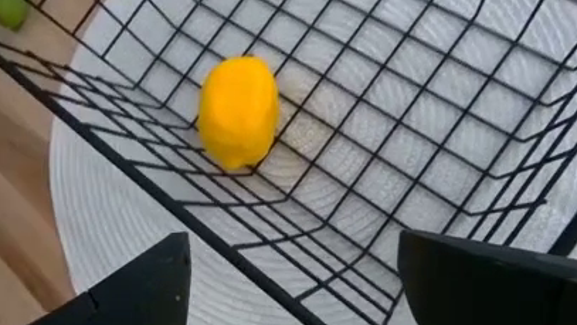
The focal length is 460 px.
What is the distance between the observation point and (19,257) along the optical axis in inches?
12.76

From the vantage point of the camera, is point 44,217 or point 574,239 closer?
point 574,239

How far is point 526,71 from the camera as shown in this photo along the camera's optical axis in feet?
0.936

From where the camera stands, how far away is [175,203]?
0.173 m

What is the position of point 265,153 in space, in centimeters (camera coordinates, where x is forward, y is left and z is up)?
(28.4, 1.5, 0.5)

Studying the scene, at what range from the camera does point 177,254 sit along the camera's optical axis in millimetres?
90

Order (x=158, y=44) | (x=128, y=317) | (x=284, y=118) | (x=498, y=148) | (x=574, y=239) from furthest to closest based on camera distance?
(x=158, y=44), (x=284, y=118), (x=498, y=148), (x=574, y=239), (x=128, y=317)

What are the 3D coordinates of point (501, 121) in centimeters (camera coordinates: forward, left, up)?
(28.1, -12.5, 2.4)

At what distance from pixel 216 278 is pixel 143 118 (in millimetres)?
128

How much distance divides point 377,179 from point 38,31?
12.06 inches

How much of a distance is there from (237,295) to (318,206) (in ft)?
0.248

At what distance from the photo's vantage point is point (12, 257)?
0.325m

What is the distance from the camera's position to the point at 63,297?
309 millimetres

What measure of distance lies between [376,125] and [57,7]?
288mm

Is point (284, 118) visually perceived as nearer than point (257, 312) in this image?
No

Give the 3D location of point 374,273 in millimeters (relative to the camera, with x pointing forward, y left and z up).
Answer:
(274, -50, -65)

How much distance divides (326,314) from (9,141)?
0.281 metres

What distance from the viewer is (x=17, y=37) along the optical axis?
1.246 ft

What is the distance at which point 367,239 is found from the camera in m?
0.279

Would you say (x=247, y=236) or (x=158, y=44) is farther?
(x=158, y=44)

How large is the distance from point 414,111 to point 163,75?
0.589 feet

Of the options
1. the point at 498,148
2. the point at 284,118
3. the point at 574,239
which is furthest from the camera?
the point at 284,118

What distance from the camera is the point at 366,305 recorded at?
0.270 m
